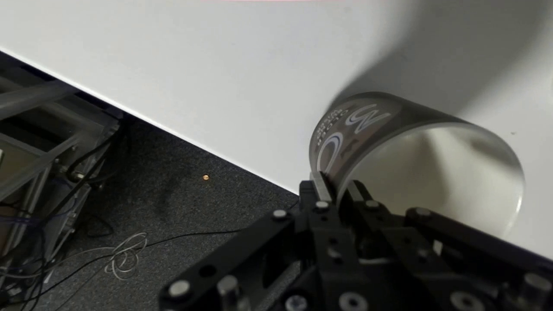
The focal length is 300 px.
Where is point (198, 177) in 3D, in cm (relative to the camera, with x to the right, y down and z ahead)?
(-30.8, 9.4, 123.3)

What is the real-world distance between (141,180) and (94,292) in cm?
66.8

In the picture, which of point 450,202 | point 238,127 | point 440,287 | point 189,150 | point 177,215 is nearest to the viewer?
point 440,287

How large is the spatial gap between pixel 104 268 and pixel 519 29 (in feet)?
5.308

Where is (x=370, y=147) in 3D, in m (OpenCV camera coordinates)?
(0.047, -0.003, 0.140)

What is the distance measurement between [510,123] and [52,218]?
3.125ft

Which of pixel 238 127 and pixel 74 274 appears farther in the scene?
pixel 74 274

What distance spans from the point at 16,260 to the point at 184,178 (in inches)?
22.41

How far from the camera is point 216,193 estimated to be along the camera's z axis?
1273 mm

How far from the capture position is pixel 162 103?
0.212m

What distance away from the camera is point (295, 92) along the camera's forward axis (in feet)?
0.719

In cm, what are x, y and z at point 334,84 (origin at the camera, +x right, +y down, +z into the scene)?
(4.6, -5.3, 22.0)

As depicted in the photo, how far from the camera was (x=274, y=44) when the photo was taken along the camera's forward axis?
204 mm

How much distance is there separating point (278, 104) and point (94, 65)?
0.128 metres

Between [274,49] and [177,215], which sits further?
[177,215]

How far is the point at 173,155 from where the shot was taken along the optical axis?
118.2 centimetres

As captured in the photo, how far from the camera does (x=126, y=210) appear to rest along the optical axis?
1258 millimetres

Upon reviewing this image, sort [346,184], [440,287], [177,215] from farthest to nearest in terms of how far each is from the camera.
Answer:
[177,215], [346,184], [440,287]

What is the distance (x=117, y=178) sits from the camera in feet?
3.924

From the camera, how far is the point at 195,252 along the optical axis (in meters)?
1.390

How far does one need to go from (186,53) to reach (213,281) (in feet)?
0.529

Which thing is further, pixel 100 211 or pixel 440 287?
pixel 100 211

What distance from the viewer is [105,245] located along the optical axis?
51.75 inches
